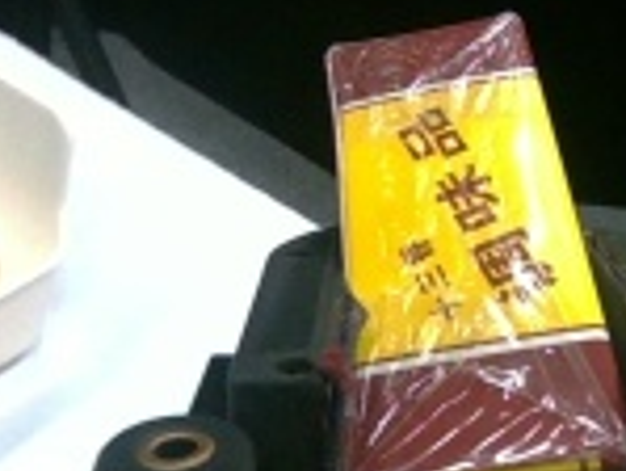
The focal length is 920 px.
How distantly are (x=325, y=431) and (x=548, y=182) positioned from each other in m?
0.03

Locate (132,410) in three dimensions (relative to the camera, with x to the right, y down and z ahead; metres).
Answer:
(-0.068, 0.067, 0.351)

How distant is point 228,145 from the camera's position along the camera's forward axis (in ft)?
4.95

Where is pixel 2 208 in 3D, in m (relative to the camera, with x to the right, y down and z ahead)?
(-0.116, -0.010, 0.353)

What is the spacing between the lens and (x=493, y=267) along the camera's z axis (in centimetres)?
8.4

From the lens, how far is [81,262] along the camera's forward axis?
0.41 m

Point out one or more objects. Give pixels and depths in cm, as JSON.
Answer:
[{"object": "box", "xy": [464, 224], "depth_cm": 8.8}]

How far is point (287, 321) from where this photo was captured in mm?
83

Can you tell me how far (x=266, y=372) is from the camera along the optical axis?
0.07 metres

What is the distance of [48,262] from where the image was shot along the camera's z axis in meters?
0.33

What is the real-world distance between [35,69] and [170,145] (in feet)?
0.31

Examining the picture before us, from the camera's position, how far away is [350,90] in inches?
3.94

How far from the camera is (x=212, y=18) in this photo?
137.0 cm
